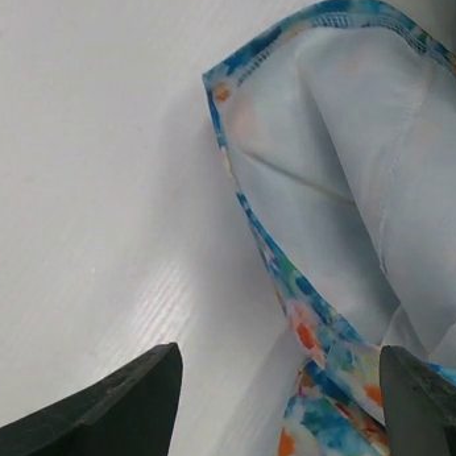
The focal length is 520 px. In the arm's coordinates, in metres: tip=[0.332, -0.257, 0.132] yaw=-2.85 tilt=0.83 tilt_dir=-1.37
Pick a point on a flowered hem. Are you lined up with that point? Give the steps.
Flowered hem: pixel (328, 423)
Spot straight below the gripper: (266, 314)
Error right in the image ≈ 0.025 m
Error up in the image ≈ -0.043 m
Image right, in the arm's axes = (cos(yaw), sin(yaw)) = (cos(-2.85), sin(-2.85)) = (-0.958, -0.287)
Image up, in the arm's axes = (-sin(yaw), cos(yaw)) = (0.287, -0.958)
Move = error right × image right + error up × image up = 0.025 × (-0.958, -0.287) + (-0.043) × (0.287, -0.958) = (-0.036, 0.034) m
Goal = tip + move = (0.332, -0.257) + (-0.036, 0.034) = (0.296, -0.223) m
Length of the move = √((-0.036)² + 0.034²) = 0.050 m
Lined up (within 0.02 m)? 0.050 ≥ 0.02, so no
